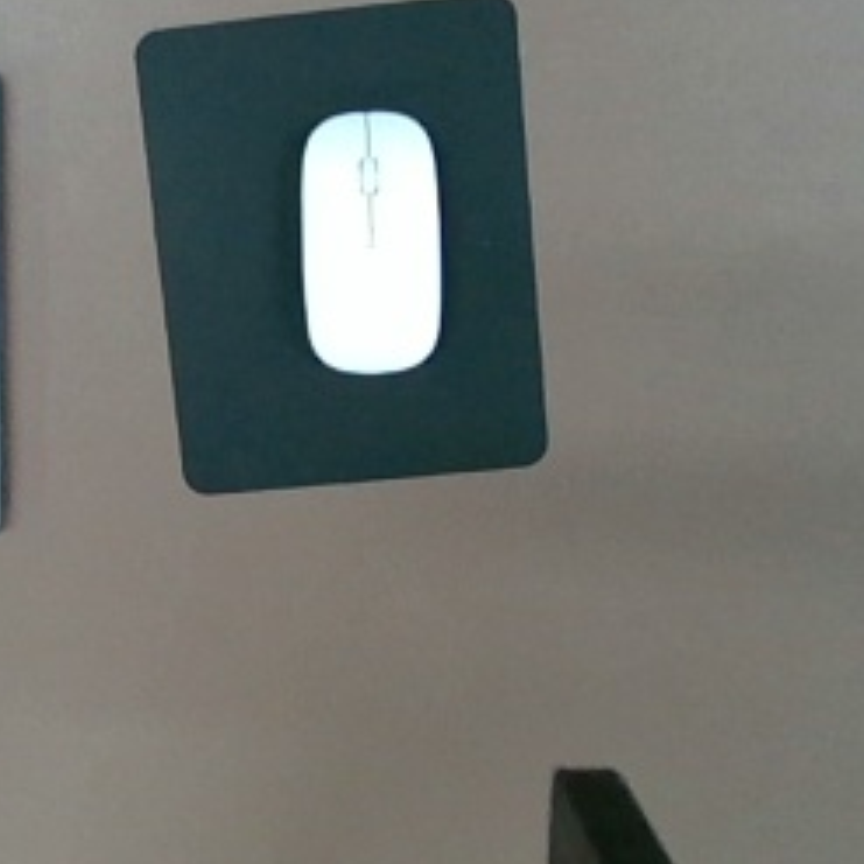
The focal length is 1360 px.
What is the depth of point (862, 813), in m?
0.630
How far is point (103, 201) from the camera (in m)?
0.602
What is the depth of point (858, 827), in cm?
63.1
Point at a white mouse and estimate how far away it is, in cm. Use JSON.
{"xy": [369, 162], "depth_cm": 57.2}
